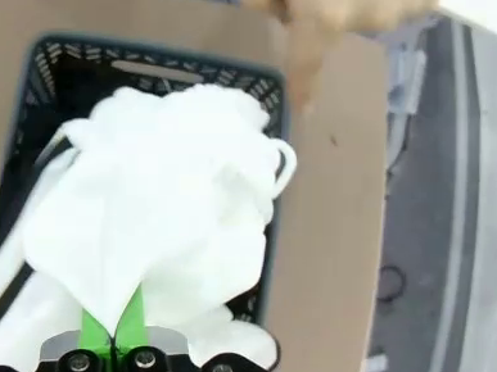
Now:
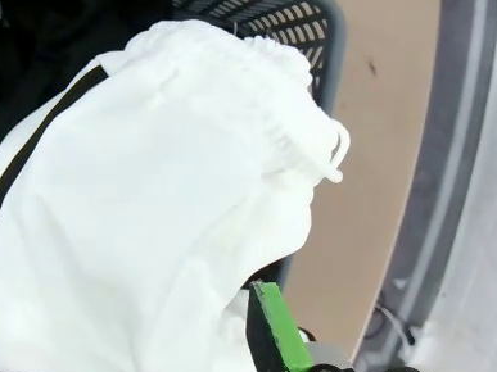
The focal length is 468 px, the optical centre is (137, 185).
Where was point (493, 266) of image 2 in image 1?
out of view
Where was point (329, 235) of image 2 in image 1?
[316, 280]
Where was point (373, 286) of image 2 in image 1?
[363, 326]
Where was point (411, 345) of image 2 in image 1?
out of view
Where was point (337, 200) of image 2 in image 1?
[319, 250]
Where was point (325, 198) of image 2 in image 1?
[308, 248]
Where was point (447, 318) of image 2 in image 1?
out of view
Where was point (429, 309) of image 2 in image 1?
out of view
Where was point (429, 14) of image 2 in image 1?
[377, 94]
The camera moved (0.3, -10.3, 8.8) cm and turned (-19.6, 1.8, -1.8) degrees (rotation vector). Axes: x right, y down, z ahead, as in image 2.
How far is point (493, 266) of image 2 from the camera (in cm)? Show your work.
In image 1: out of view, so can't triangulate
Estimated depth ≈ 115.0 cm
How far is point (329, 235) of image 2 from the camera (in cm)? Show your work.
In image 1: (316, 280)
Lens distortion: too large to triangulate
Estimated depth ≈ 40.4 cm
